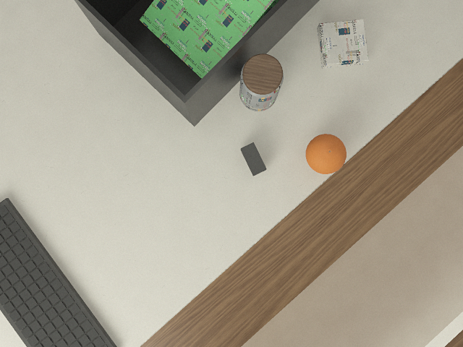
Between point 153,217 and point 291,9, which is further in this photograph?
point 153,217

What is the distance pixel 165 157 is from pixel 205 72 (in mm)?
184

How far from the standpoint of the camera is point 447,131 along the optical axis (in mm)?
1831

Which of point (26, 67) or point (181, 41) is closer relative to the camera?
point (181, 41)

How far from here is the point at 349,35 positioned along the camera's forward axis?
102.7 cm

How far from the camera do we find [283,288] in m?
1.790

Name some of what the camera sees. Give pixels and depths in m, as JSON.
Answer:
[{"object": "box", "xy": [342, 43], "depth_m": 1.026}]

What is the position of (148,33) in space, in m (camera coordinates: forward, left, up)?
(1.053, 0.162, 0.273)

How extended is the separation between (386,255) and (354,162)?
49.2 cm

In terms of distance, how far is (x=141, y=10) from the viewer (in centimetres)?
105.7

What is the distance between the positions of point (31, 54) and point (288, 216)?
40.32 inches

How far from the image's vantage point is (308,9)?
1.047 meters

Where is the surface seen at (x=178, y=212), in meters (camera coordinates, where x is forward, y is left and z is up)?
(1.030, 0.101, -0.075)

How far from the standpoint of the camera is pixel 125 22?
1.055 metres

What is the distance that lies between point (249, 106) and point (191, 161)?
15.4 centimetres

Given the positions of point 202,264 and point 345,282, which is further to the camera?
point 345,282

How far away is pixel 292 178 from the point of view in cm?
103.5

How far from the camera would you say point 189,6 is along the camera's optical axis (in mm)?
951
